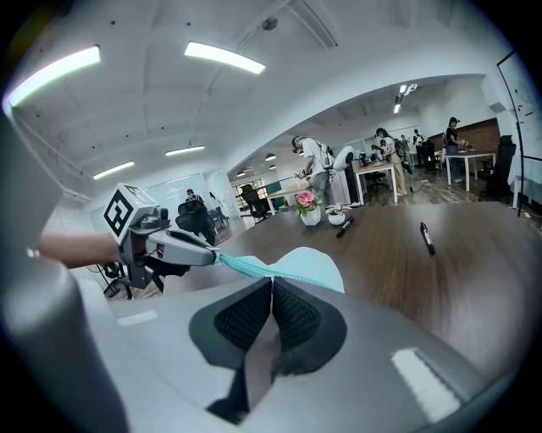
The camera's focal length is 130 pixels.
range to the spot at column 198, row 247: 17 centimetres.
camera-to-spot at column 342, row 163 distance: 162 centimetres.
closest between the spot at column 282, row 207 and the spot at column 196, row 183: The spot at column 282, row 207.
